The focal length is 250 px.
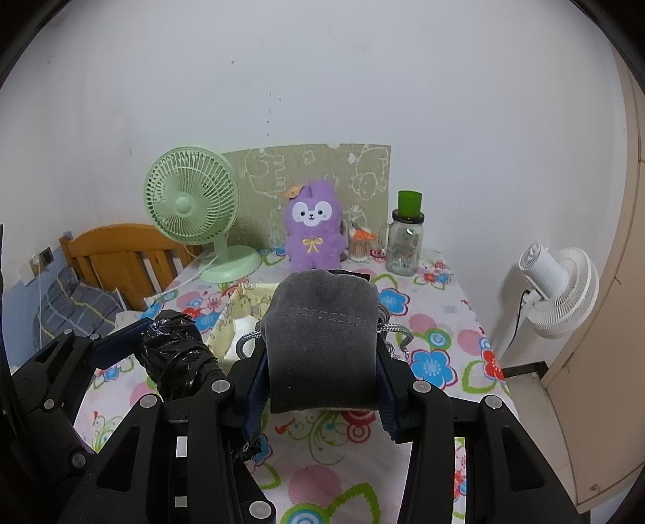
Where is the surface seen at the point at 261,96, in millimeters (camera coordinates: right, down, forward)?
(-145, -444, 481)

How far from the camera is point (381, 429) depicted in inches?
10.16

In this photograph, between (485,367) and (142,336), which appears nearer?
(142,336)

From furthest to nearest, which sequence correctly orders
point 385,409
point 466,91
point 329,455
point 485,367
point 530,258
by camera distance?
point 530,258 → point 466,91 → point 485,367 → point 329,455 → point 385,409

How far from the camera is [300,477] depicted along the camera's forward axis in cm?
21.1

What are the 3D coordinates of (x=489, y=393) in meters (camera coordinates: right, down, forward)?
(0.249, 0.172, 0.272)

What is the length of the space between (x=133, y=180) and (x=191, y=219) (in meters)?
0.463

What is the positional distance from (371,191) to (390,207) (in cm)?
6.6

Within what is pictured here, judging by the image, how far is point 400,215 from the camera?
492 mm

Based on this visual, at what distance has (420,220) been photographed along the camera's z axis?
481 millimetres

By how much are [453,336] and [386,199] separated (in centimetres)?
37.8

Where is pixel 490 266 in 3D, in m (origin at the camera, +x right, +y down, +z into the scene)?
(0.540, -0.030, 0.656)

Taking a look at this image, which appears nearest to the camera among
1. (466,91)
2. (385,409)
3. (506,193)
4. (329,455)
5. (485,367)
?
(385,409)

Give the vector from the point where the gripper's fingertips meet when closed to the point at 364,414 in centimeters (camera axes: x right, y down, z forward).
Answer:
(5.5, 14.0, 15.0)

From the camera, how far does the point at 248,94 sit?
47.9 centimetres

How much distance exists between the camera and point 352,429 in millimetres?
262

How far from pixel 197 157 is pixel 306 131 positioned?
0.909ft

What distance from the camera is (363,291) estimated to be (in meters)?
0.101

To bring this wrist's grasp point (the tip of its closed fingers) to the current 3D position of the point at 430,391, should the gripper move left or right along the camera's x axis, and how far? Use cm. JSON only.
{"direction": "right", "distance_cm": 3.6}

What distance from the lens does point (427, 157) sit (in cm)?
52.8

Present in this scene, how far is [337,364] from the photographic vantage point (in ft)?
0.294

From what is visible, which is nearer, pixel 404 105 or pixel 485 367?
pixel 485 367

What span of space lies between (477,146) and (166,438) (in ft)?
2.426

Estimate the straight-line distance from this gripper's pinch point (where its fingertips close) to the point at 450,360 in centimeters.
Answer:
30.8

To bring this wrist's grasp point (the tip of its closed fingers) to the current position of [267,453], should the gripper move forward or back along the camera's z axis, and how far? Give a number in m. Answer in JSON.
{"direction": "forward", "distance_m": 0.107}

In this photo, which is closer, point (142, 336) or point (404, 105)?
point (142, 336)

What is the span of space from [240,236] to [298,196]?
0.234 m
